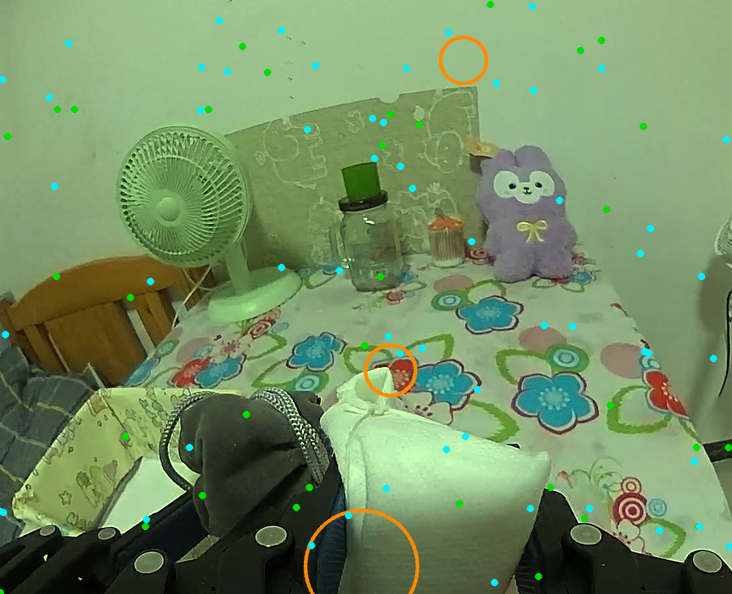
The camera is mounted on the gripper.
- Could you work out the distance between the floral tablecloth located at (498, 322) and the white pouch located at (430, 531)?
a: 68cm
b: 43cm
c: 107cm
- b
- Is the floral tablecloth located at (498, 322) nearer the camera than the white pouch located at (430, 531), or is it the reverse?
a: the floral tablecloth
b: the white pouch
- b
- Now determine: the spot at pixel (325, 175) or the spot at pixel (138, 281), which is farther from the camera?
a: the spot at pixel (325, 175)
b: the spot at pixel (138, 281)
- b
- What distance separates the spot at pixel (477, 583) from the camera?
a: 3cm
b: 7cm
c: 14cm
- b
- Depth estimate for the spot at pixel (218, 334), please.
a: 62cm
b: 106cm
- a
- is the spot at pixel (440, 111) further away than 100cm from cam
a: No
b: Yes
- a
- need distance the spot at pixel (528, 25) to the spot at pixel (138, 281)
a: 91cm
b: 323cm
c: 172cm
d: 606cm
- a
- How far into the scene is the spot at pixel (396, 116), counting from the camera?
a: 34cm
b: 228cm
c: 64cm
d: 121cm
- c
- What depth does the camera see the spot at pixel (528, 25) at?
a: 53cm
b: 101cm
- a
